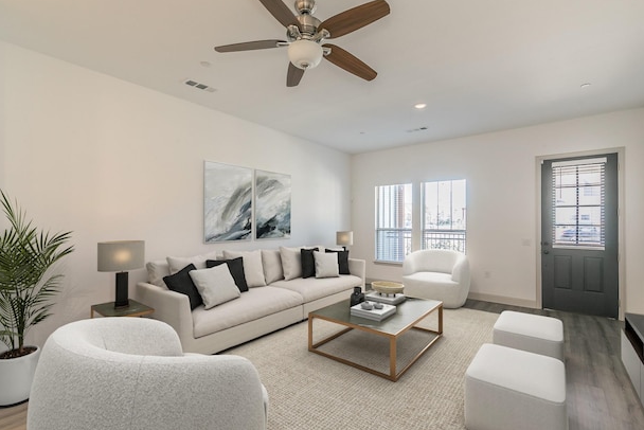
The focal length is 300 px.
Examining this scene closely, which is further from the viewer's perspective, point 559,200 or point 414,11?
point 559,200

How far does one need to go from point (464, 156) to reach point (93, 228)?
5.38 m

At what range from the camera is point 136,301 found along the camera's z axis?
10.3 feet

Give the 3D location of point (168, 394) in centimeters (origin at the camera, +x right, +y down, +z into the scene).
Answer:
(-52, 62, 103)

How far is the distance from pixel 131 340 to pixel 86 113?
259 centimetres

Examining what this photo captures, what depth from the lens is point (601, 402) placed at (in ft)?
7.06

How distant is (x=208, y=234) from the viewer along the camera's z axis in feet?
13.1

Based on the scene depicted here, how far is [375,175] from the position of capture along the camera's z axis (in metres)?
6.38

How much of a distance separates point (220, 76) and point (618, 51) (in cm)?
365

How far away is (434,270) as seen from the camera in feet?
16.9

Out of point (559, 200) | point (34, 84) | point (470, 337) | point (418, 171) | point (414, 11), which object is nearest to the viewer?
point (414, 11)

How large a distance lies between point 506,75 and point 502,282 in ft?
10.7

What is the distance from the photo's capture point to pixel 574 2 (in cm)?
202

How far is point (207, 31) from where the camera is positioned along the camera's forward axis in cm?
241

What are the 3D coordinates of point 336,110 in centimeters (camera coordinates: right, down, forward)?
(20, -140, 407)

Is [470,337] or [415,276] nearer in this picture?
[470,337]

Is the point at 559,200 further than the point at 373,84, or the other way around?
the point at 559,200

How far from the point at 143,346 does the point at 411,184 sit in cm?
525

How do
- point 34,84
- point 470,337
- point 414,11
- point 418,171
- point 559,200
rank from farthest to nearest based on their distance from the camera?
point 418,171 > point 559,200 > point 470,337 > point 34,84 > point 414,11

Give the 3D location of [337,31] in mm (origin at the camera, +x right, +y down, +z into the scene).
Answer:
(102, -1190, 1970)

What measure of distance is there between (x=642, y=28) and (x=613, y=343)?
119 inches

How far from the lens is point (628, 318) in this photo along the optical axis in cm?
256

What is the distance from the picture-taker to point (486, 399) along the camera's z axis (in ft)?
5.88
